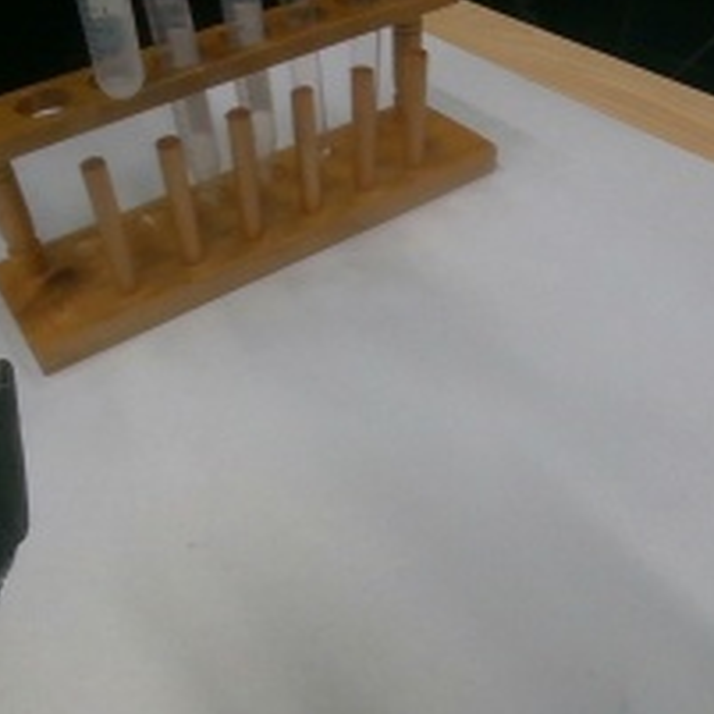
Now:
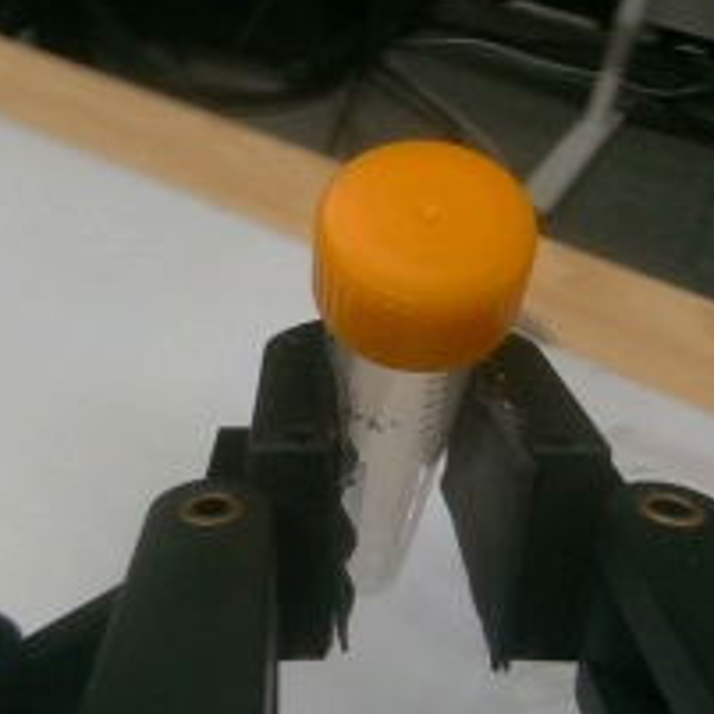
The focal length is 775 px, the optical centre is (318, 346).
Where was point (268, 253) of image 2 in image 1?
out of view
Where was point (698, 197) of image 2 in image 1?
out of view
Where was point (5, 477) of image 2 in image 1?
[659, 471]
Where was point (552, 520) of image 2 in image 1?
on the gripper
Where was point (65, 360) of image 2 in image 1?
[705, 359]
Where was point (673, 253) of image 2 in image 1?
out of view
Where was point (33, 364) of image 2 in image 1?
[667, 355]
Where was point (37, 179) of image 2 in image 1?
[631, 166]
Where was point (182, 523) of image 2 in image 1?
on the gripper
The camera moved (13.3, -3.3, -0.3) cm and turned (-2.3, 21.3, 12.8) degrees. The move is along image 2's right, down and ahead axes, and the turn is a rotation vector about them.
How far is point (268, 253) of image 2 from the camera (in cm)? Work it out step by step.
In image 1: out of view, so can't triangulate
Estimated depth ≈ 37.6 cm
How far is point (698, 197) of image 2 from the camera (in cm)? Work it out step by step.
In image 1: out of view, so can't triangulate
Estimated depth ≈ 150.3 cm
